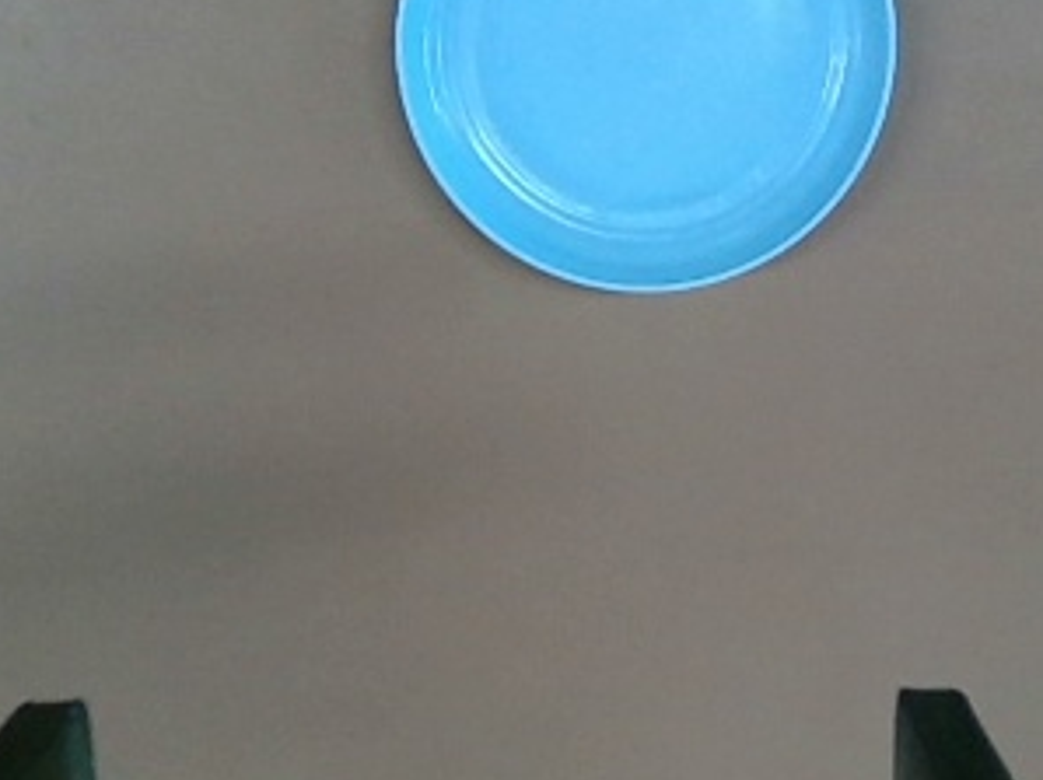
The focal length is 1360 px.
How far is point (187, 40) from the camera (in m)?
0.56
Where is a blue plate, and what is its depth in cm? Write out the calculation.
Location: (642, 5)
Edge pixels: (397, 41), (894, 41)
Apparent span = 894 − 397 = 497 px
Actual span ≈ 19.7 cm
Depth = focal length × actual span / apparent span = 1360 × 19.7 / 497 = 53.9 cm
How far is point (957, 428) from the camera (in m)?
0.59
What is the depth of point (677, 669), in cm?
60.8
